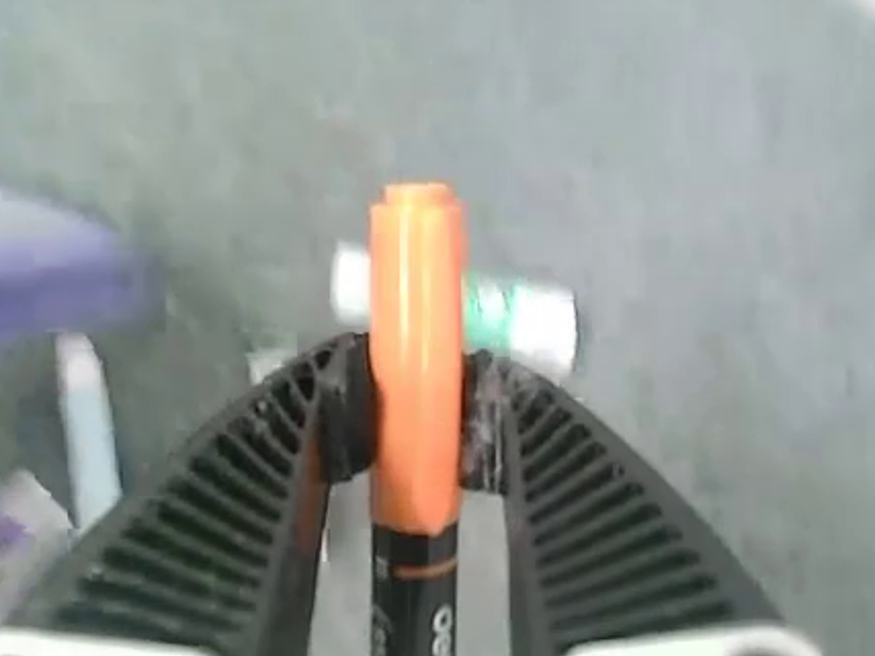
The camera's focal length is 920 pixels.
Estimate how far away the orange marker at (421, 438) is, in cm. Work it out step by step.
True span ≈ 1.1 cm
Edges: (378, 438), (460, 438)
Span in pixels = 460 − 378 = 82 px
Distance = focal length × true span ÷ span in pixels = 920 × 1.1 ÷ 82 = 12.3 cm
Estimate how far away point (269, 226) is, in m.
0.333
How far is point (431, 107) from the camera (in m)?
0.373
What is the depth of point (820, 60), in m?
0.422
